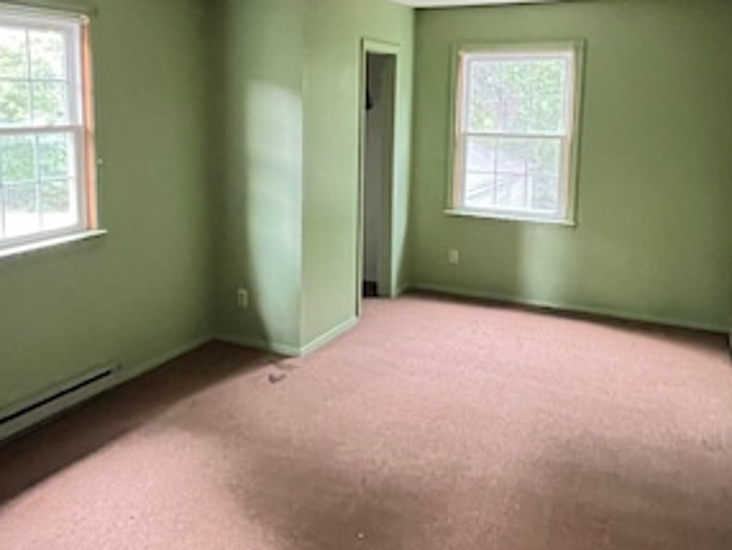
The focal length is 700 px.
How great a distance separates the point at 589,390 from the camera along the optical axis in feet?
13.4

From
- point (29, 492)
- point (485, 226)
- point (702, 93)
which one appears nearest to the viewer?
point (29, 492)

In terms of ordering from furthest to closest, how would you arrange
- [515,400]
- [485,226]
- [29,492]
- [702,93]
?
[485,226]
[702,93]
[515,400]
[29,492]

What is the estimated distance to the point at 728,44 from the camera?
184 inches

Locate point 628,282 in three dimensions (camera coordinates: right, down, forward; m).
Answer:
(1.89, 0.02, 5.28)

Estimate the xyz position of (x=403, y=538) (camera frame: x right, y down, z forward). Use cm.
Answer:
(12, 94, 268)

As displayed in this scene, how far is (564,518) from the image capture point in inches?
113

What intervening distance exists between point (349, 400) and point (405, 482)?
829mm

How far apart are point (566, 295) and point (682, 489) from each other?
2501 millimetres

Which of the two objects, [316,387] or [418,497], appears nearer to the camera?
[418,497]

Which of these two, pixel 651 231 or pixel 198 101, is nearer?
pixel 198 101

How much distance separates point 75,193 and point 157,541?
182cm

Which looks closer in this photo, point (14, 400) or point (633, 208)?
point (14, 400)

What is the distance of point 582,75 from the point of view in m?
5.05

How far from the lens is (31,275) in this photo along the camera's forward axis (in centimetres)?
325

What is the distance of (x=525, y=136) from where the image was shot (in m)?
5.40

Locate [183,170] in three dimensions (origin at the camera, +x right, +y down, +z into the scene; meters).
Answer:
(-1.12, -0.65, 4.13)

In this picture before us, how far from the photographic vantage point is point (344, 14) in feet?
14.3

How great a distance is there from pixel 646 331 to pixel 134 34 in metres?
3.90

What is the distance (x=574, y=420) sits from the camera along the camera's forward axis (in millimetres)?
3705

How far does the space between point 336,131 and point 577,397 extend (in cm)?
211

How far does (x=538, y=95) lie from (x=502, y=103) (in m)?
0.28

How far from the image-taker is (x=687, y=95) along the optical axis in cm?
482
